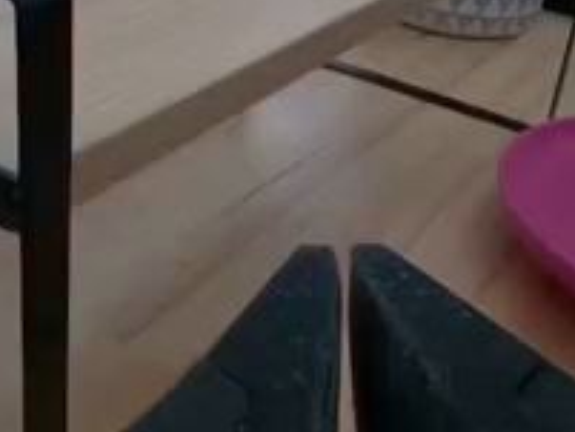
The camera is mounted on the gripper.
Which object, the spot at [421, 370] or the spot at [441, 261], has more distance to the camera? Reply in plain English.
Of the spot at [421, 370] and the spot at [441, 261], the more distant from the viewpoint is the spot at [441, 261].
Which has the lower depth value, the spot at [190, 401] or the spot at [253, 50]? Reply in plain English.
Of the spot at [190, 401] and the spot at [253, 50], nearest the camera position is the spot at [190, 401].
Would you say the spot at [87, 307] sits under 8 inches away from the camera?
no
